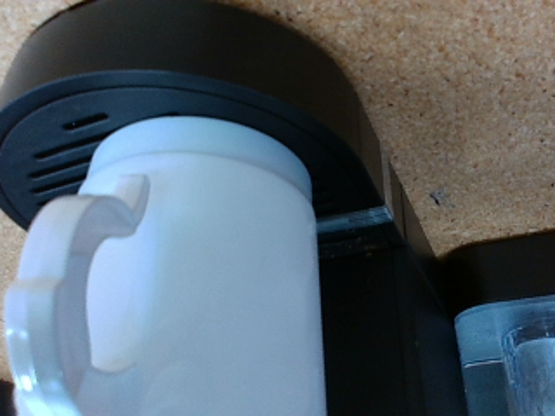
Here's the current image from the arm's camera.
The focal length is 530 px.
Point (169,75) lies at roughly 5 inches from the camera.
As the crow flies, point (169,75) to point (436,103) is 3 inches.
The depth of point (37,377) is 3 inches.
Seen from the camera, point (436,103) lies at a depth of 7 inches.
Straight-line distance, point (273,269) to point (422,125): 3 inches.
